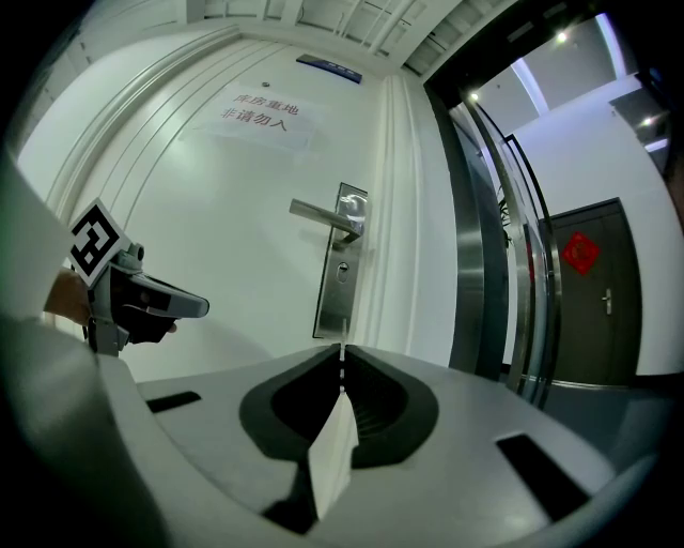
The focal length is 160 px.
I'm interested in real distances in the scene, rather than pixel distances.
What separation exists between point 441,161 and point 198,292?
794 millimetres

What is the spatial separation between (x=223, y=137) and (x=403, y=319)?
1.834 feet

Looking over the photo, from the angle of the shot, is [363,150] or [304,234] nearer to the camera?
[304,234]

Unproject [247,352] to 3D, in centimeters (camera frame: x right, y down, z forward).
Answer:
(-16.7, 14.5, 24.2)

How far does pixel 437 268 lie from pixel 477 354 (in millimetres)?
252

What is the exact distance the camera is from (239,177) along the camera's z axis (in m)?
0.265

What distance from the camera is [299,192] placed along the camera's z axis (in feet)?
1.015

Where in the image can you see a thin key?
(342, 358)

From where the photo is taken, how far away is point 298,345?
27.6 cm

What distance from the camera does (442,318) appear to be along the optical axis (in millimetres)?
365

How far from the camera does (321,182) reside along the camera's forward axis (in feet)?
1.080

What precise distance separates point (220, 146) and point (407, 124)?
0.558m

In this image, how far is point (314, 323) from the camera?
0.950ft

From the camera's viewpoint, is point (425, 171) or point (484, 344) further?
point (425, 171)

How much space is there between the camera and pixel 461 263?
15.93 inches

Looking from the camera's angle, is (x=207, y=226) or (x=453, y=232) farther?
(x=453, y=232)

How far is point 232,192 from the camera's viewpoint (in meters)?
0.259

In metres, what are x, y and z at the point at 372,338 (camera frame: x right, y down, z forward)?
(0.057, 0.131, 0.292)
